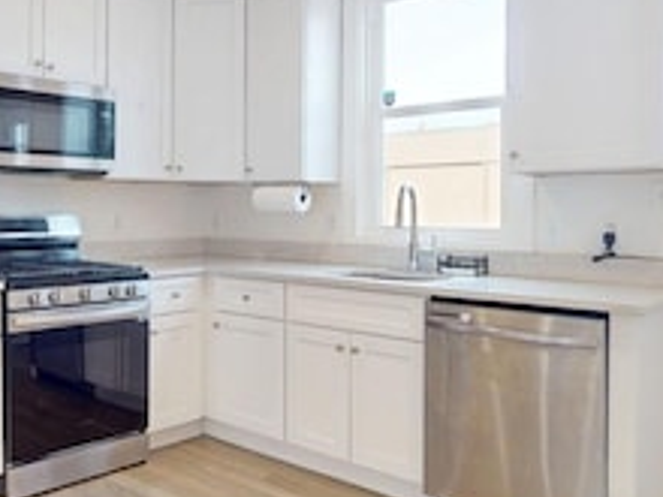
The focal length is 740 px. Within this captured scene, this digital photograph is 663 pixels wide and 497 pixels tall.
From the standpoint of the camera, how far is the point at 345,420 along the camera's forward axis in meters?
3.45

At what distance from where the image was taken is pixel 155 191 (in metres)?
4.41

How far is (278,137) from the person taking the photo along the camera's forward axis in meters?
4.02

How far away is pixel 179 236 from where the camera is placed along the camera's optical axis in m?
4.60

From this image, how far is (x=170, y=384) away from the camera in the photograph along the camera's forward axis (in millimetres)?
3697

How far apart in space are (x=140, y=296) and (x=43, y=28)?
138cm

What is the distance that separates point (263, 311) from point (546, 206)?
1335mm

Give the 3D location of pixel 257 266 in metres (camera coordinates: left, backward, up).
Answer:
(0.44, -4.09, -0.10)

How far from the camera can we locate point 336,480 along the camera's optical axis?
3.55 m

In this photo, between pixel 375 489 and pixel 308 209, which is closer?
pixel 375 489

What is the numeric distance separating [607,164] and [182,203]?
2429 mm

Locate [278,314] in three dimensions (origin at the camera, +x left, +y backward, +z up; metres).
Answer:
(0.29, -3.64, -0.32)

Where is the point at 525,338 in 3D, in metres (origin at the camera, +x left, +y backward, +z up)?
(-0.65, -2.97, -0.32)

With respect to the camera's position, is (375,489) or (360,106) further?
(360,106)

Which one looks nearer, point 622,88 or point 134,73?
point 622,88

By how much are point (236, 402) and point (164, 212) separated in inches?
52.7

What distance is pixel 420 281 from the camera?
348cm

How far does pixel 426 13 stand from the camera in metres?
3.98

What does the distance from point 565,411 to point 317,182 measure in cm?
172

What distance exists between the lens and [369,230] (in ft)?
13.6

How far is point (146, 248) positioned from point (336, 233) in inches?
44.4
